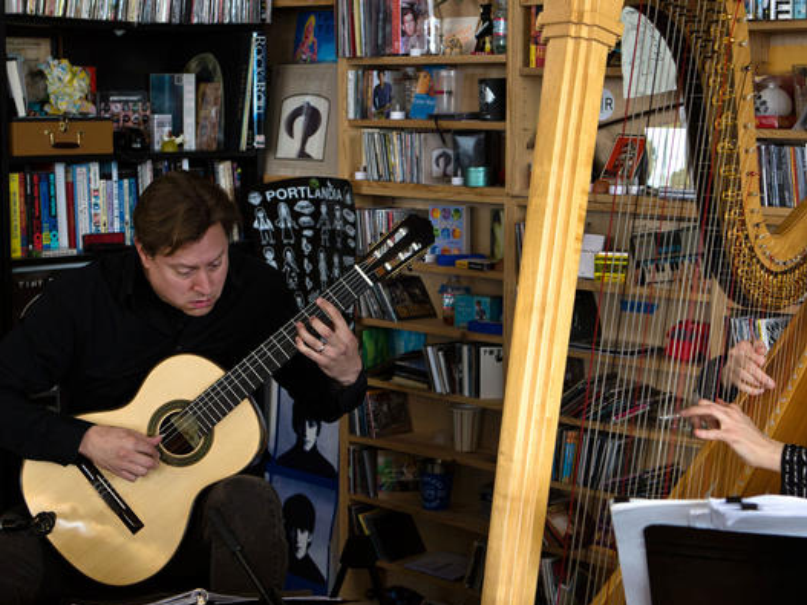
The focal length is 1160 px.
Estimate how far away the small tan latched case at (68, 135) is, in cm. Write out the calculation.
Edges: (8, 137), (114, 137)
Actual size ≈ 31.8 cm
Size in pixels = 114 - 8 = 106 px
Distance from the camera = focal length × actual size / size in pixels = 1160 × 31.8 / 106 = 348.0 cm
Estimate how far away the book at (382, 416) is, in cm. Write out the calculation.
Edges: (358, 415), (411, 415)
Actual size ≈ 17.9 cm
Size in pixels = 411 - 358 = 53 px
Distance from the camera = focal length × actual size / size in pixels = 1160 × 17.9 / 53 = 391.8 cm
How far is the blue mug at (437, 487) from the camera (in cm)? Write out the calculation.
Edges: (435, 458), (435, 510)
Actual size ≈ 16.9 cm
Size in pixels = 510 - 458 = 52 px
Distance from the camera = focal length × actual size / size in pixels = 1160 × 16.9 / 52 = 377.0 cm
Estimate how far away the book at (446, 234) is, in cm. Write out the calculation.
Edges: (449, 204), (449, 256)
Actual size ≈ 16.9 cm
Size in pixels = 256 - 204 = 52 px
Distance from the camera = focal length × actual size / size in pixels = 1160 × 16.9 / 52 = 377.0 cm
